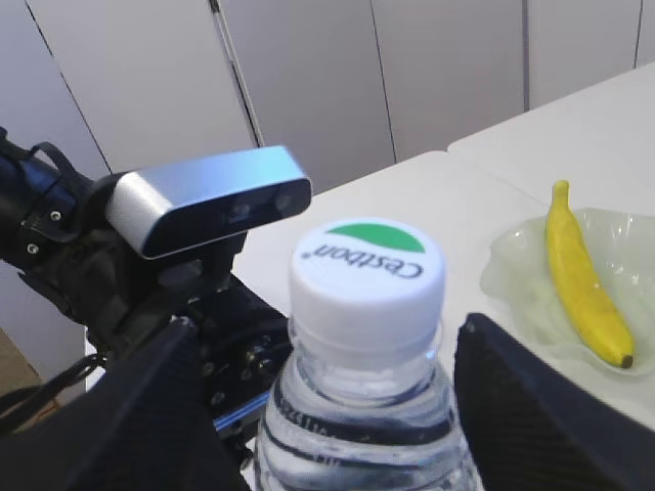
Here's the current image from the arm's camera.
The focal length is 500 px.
Estimate how far the banana near (601, 326) sits to the left or right of the gripper tips. No need to be exact. Right: 25 centimetres
What's the approach-axis offset to the banana near (601, 326) from the fingertips? No need to be exact. 26 centimetres
Fingertips to the white cap near (366, 307): how far? No need to be exact. 2 centimetres
